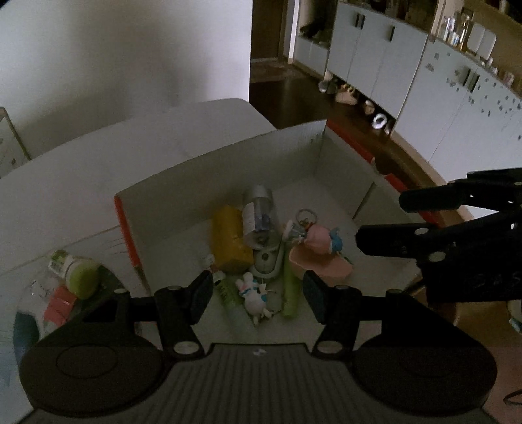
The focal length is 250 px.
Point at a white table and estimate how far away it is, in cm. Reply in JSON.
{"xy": [65, 176], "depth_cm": 37.6}
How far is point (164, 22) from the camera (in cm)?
75.6
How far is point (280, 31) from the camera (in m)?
2.325
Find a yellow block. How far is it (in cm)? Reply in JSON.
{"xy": [228, 243], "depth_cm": 27.5}
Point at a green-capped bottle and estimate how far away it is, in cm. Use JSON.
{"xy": [76, 275], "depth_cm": 23.1}
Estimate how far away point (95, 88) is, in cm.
83.4
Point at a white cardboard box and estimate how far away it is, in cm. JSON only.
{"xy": [234, 163], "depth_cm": 28.3}
